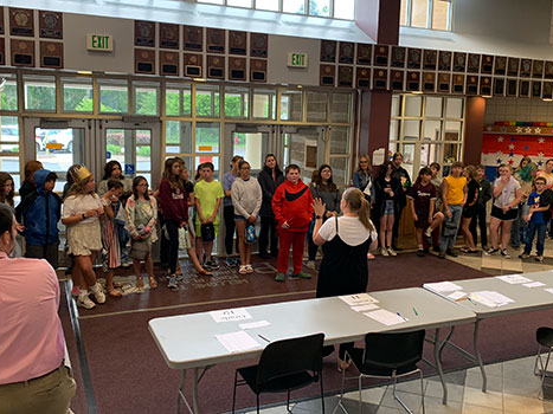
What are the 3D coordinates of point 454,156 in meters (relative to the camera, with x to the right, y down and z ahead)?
(3.62, -1.02, 11.38)

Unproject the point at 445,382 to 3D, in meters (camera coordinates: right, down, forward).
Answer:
(1.50, 1.56, 4.95)

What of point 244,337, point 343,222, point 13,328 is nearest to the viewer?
point 13,328

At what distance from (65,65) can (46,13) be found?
0.70 metres

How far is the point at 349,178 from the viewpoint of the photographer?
10315 millimetres

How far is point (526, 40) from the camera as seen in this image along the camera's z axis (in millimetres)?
12452

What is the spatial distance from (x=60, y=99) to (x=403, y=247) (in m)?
6.20

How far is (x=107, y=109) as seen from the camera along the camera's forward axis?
8.40m

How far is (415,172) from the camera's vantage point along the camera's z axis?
11119 mm

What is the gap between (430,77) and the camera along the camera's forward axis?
1034 cm

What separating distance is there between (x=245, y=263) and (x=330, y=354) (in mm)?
3296

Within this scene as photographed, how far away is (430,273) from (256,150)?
350 centimetres

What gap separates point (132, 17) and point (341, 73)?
138 inches

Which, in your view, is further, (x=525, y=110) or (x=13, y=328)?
(x=525, y=110)

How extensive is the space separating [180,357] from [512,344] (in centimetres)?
391

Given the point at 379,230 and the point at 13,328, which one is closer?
the point at 13,328

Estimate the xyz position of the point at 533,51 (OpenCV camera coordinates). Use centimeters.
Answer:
(547, -332, 1186)

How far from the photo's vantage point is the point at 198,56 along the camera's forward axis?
27.8 ft

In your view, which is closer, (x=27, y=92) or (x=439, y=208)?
(x=27, y=92)

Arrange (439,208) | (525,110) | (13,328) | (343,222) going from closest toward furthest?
(13,328) < (343,222) < (439,208) < (525,110)

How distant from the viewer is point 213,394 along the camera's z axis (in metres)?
4.66

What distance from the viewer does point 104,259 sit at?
6961mm

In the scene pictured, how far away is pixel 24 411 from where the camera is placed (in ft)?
8.36
